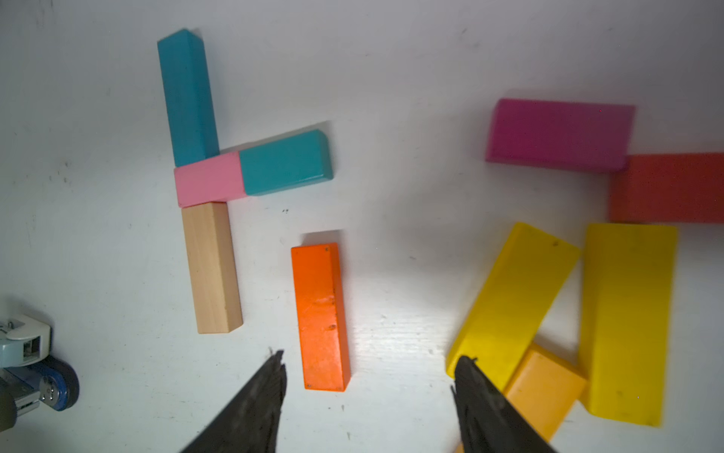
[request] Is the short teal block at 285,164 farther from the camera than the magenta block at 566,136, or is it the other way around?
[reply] The short teal block
